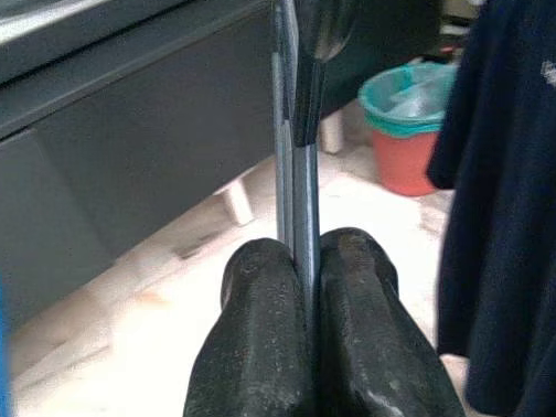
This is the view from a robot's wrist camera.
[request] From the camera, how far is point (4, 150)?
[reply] 26.1 in from the camera.
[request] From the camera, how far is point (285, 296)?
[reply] 2.8 in from the camera.
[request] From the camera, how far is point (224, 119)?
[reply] 35.9 in from the camera.
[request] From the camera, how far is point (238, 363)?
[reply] 2.3 in from the camera.
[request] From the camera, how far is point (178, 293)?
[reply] 41.5 in from the camera.
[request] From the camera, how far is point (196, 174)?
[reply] 36.3 in from the camera.
